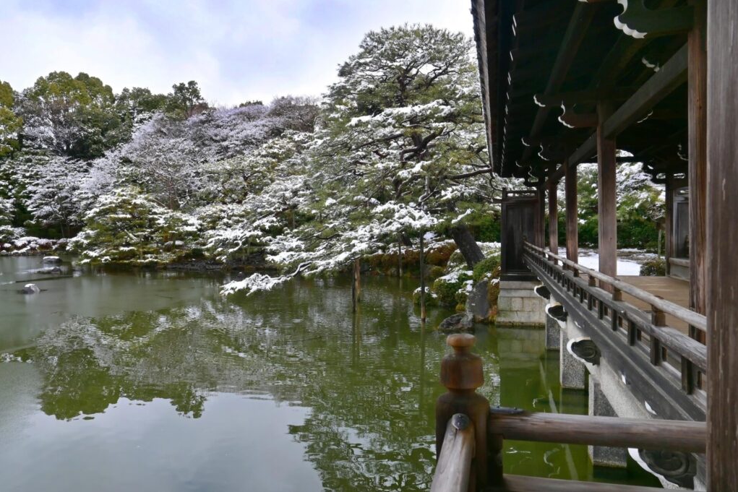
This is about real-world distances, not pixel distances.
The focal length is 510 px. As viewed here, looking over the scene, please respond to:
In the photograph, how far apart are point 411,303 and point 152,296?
7483mm

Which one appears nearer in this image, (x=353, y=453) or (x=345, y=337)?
(x=353, y=453)

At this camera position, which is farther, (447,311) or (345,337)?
(447,311)

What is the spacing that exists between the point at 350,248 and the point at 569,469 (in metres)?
6.99

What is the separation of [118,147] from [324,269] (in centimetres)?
2208

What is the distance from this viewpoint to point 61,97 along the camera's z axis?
31390mm

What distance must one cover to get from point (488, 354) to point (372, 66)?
22.4ft

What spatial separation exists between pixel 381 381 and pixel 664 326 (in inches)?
214

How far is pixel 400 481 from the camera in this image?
4527mm

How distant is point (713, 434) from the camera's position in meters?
1.02

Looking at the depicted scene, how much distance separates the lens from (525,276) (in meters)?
9.86

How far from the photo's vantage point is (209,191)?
2196 cm

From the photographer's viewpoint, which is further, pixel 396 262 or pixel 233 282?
pixel 396 262

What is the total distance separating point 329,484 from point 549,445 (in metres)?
2.16

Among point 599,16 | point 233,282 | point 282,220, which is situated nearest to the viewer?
point 599,16

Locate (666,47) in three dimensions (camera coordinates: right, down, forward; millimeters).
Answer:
(1676, -1119, 2883)

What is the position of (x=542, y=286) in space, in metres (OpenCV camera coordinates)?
(2.76, 0.64, 8.14)

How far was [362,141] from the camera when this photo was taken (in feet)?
38.0

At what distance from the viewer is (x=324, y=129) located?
1284cm

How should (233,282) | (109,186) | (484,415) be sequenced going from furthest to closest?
(109,186) > (233,282) > (484,415)

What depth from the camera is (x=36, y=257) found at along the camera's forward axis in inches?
987

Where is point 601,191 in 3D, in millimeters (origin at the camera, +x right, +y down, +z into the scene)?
(1700, -396, 3743)

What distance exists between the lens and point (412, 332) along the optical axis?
32.6ft
